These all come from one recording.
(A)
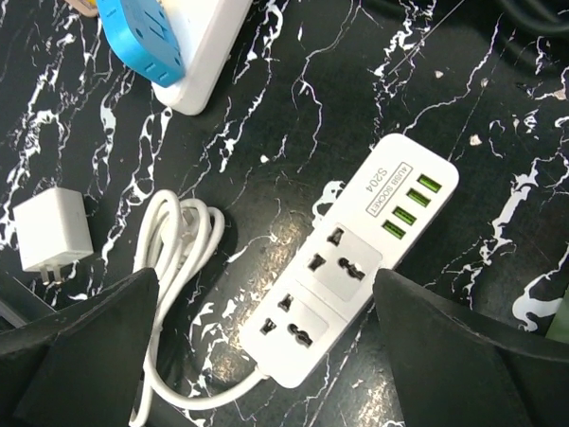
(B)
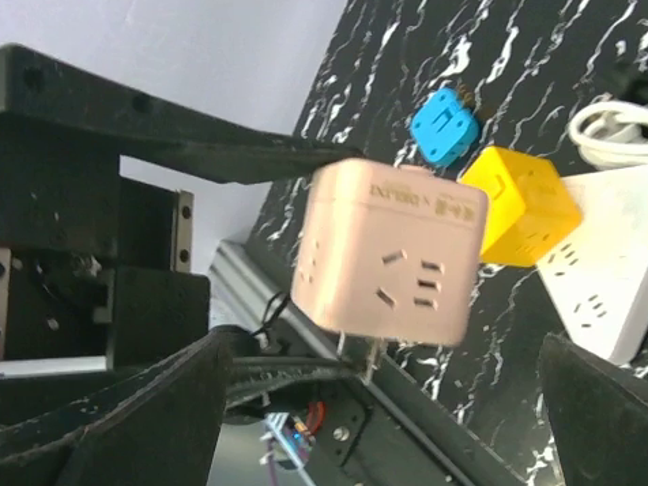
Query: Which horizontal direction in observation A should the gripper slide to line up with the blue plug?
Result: left
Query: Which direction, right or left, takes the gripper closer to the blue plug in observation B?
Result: right
